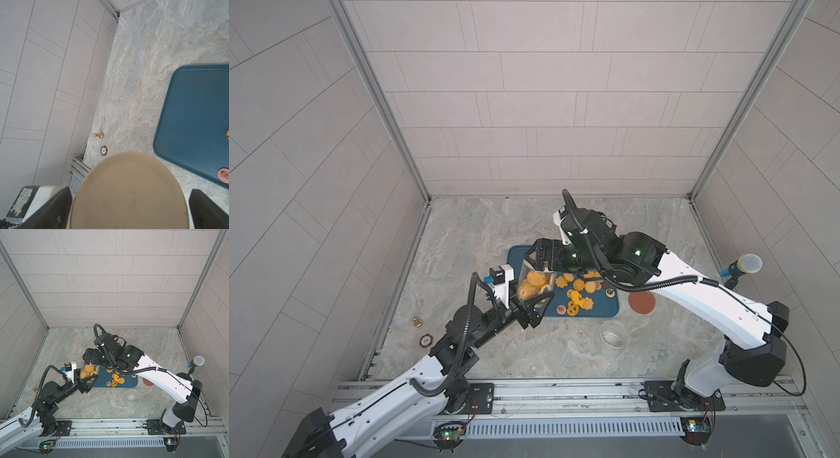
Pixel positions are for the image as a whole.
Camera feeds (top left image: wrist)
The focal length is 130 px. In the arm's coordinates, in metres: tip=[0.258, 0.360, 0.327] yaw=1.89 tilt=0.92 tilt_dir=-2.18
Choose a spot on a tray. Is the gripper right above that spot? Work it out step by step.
Tray: pixel (210, 108)
Going straight down, the gripper lands at: (203, 165)
Error right in the image ~ 0.031 m
Error up in the image ~ 0.135 m
Image right, in the arm's axes = (cos(yaw), sin(yaw)) = (cos(1.89), sin(1.89)) = (-0.314, 0.949)
Image up, in the arm's axes = (-sin(yaw), cos(yaw)) = (-0.949, -0.314)
Move = error right * image right + error up * image up = 0.031 * (-0.314, 0.949) + 0.135 * (-0.949, -0.314) = (-0.138, -0.013) m
Goal = tip + move = (0.258, 0.360) + (-0.138, -0.013) = (0.120, 0.347) m
Length of the move = sqrt((-0.138)**2 + (-0.013)**2) = 0.139 m
Lined up (within 0.02 m)? 0.139 >= 0.02, so no
